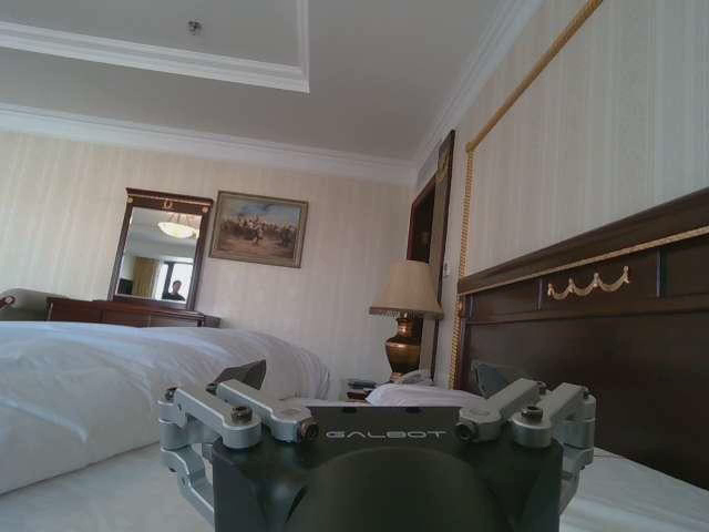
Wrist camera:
Query: Which is closer to where the photo was taken from, pixel (106, 314) or pixel (76, 238)?
Result: pixel (106, 314)
Query: What is the true 3D distance from pixel (270, 113) to pixel (106, 314)? [m]
Result: 1.97
Query: please estimate depth for pixel (423, 124)
[m]
Result: 3.32
